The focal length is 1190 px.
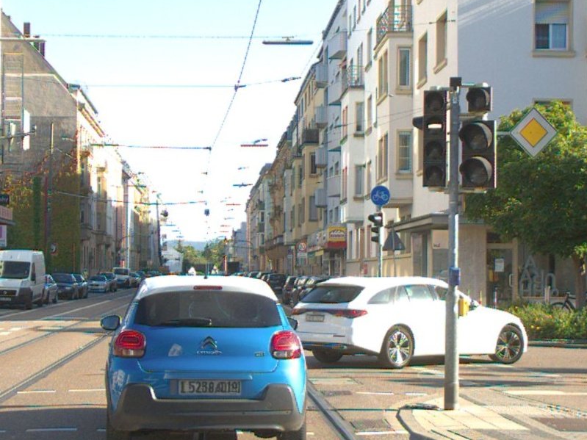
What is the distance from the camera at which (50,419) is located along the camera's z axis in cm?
1246

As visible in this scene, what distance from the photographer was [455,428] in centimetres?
1182

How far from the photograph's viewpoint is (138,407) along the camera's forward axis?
918 cm

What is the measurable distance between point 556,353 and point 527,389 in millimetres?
9076

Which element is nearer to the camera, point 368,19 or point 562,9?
point 562,9

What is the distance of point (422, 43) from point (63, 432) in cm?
3754

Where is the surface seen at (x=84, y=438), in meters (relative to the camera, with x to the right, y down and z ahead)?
(-1.92, 1.92, 10.78)

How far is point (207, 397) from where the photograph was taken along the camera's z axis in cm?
923

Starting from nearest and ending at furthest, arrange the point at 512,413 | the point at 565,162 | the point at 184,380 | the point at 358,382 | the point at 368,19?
1. the point at 184,380
2. the point at 512,413
3. the point at 358,382
4. the point at 565,162
5. the point at 368,19

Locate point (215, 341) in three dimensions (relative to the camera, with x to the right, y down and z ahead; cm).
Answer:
(-61, 92, 935)

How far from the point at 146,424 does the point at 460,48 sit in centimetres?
3211

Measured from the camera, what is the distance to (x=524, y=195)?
29.7m

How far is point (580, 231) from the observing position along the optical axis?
30515mm

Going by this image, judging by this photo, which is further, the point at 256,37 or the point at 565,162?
the point at 256,37

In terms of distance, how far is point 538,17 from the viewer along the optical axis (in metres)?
40.3

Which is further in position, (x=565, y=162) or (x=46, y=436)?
(x=565, y=162)

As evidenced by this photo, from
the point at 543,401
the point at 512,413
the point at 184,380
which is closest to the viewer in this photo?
the point at 184,380

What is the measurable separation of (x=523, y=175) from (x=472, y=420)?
1796 centimetres

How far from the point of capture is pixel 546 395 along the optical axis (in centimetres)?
1556

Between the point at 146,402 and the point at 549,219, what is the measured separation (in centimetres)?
2199

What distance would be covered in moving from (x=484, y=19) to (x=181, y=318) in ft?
101

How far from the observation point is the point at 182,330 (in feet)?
30.7

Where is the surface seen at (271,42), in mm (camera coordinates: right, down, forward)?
(-738, -5616, 39537)
